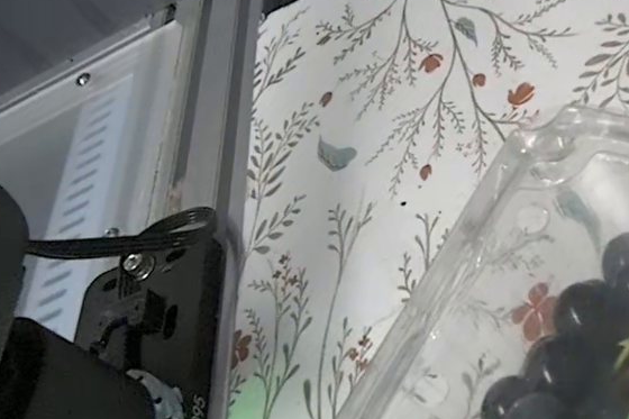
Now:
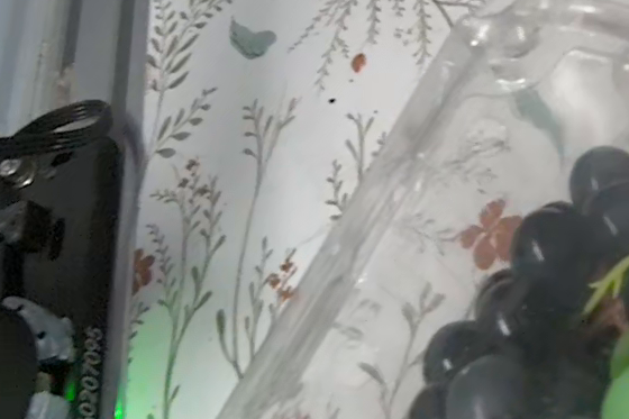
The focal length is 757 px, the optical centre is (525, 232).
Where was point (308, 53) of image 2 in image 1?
[383, 165]
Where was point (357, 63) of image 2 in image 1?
[425, 172]
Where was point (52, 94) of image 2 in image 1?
[165, 203]
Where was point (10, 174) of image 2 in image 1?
[133, 269]
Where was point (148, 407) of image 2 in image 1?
out of view
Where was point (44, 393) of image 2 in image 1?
out of view
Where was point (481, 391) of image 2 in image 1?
out of view
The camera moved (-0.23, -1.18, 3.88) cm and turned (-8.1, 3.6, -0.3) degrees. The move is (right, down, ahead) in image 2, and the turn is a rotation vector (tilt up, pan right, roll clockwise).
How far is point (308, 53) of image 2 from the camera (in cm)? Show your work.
In image 1: (383, 165)
Lens distortion: small, but non-square pixels can throw off triangulation
Estimated depth ≈ 27.4 cm
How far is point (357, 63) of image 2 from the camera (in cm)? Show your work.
In image 1: (425, 172)
Lens distortion: small, but non-square pixels can throw off triangulation
Estimated depth ≈ 26.4 cm
